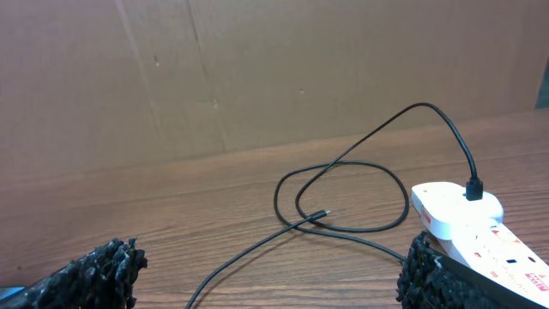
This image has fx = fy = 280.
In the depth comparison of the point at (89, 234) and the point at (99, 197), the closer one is the point at (89, 234).
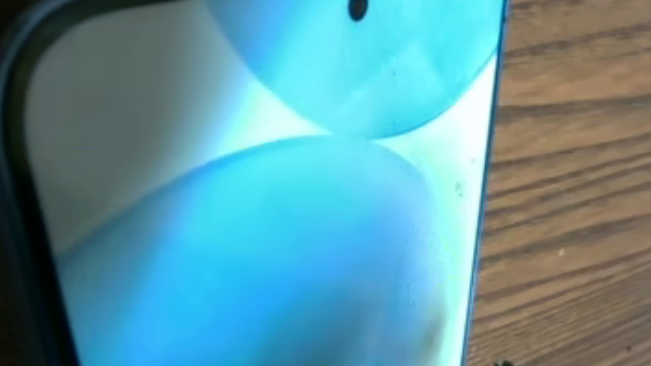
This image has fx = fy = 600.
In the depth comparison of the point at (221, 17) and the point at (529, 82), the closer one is the point at (221, 17).
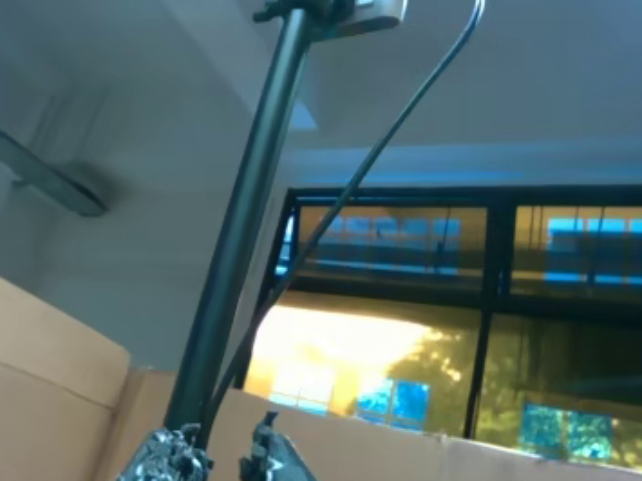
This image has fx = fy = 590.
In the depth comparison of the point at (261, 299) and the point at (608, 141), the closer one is the point at (608, 141).
